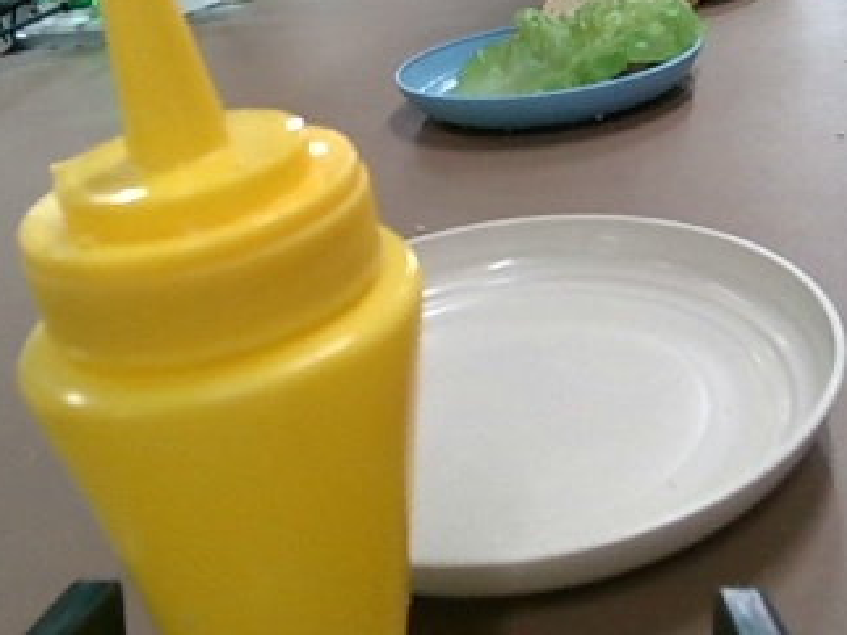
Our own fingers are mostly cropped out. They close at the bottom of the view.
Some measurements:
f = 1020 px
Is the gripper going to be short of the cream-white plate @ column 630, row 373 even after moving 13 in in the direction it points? No.
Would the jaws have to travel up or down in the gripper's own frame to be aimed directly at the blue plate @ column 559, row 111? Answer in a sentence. For pointing at the blue plate @ column 559, row 111, the required vertical shift in the gripper's own frame is up.
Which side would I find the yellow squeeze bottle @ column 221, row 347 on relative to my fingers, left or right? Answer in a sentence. Horizontally, the yellow squeeze bottle @ column 221, row 347 is offset from the gripper to the left.
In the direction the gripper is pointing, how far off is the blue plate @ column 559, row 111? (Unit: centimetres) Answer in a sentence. Along where the gripper points, the separation between its tips and the blue plate @ column 559, row 111 is 41.8 cm.
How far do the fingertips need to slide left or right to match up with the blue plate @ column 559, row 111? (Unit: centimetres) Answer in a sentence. Relative to the jaws, the side-to-side position of the blue plate @ column 559, row 111 is 5.1 cm right.
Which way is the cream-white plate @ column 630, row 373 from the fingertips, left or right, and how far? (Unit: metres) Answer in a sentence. Taken left-right from the claw, the cream-white plate @ column 630, row 373 is located 0.056 m right.
